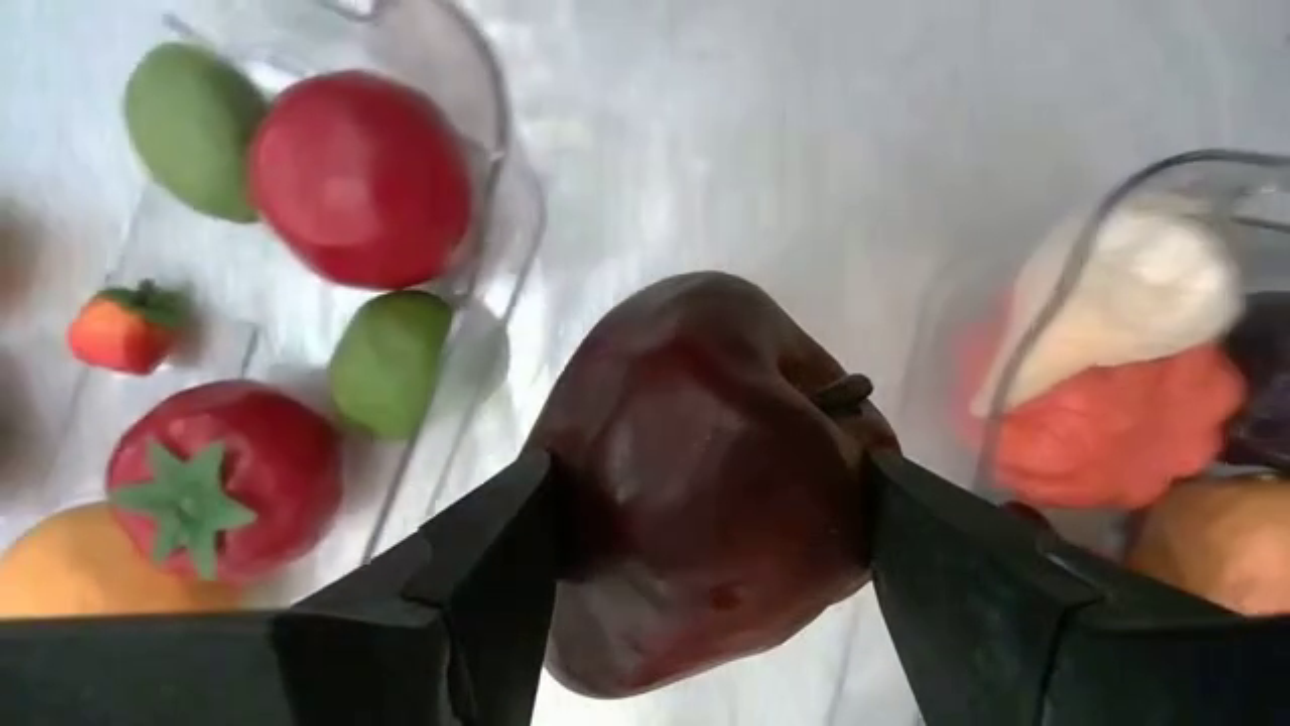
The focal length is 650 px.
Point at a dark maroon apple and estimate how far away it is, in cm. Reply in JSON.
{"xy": [704, 485], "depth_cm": 8.9}
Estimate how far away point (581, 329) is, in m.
0.259
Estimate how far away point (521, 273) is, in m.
0.258
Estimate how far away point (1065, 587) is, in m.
0.061
